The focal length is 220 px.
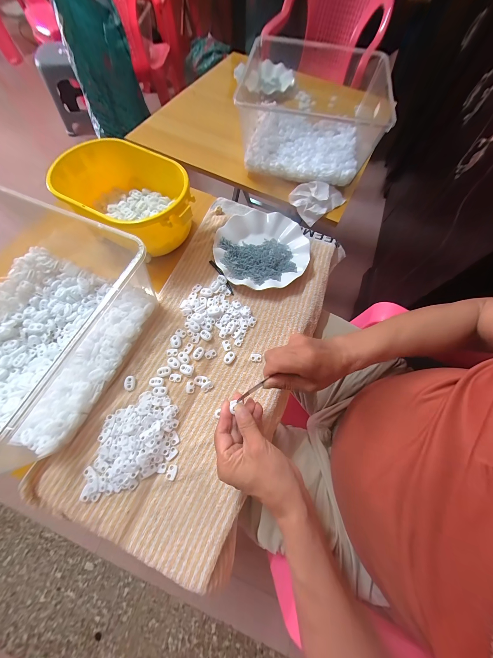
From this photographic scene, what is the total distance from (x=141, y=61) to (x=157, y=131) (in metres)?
0.880

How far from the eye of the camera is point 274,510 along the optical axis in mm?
235

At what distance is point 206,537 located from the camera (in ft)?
0.917

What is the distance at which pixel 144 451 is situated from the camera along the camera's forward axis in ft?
0.995

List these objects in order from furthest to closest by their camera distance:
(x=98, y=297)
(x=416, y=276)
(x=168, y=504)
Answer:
1. (x=416, y=276)
2. (x=98, y=297)
3. (x=168, y=504)

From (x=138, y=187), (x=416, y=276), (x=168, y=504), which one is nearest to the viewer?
(x=168, y=504)

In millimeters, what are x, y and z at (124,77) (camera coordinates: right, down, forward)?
(-473, -972, 849)

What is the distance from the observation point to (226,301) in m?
0.399

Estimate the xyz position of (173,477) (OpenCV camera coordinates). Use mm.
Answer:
(-100, 204, 300)

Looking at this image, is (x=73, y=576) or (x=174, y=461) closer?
(x=174, y=461)

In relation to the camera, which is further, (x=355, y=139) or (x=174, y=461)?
(x=355, y=139)

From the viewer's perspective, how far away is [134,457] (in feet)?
0.985

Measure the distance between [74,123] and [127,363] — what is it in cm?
184.0

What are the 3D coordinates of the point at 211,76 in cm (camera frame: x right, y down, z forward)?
(-11.6, -85.2, 73.9)

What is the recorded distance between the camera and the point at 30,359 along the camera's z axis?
1.123 feet

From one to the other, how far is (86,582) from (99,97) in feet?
5.707

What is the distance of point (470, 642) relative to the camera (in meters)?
0.152

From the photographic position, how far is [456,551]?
0.586ft

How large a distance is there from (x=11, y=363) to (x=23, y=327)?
0.059 meters

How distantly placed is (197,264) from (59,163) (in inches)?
10.79

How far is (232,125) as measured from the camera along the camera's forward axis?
56.5 centimetres

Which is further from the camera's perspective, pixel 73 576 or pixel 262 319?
pixel 73 576

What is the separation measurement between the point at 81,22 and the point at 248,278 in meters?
1.209
